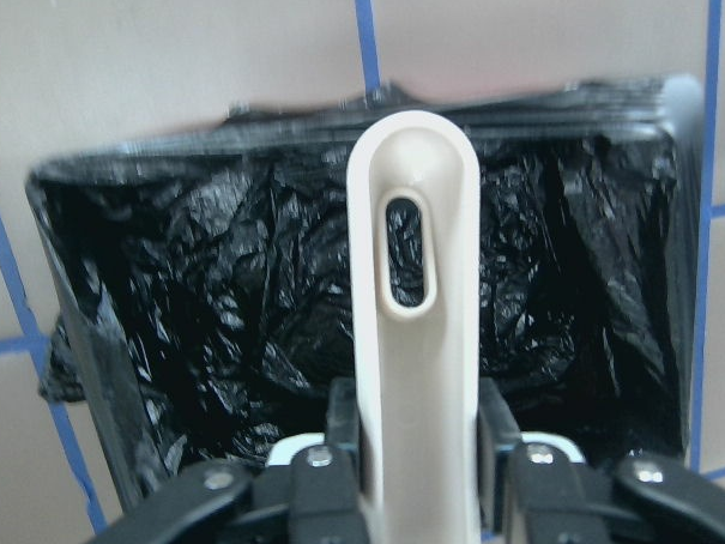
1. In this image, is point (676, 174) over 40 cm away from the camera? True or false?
False
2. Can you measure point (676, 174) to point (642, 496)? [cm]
It comes to 23.3 cm.
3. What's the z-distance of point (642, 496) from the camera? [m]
Close to 0.098 m.
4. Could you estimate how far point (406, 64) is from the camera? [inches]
The camera is 13.7 in from point (406, 64).
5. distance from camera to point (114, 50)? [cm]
The depth is 32.1 cm.
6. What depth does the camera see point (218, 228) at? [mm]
Roughly 316 mm.
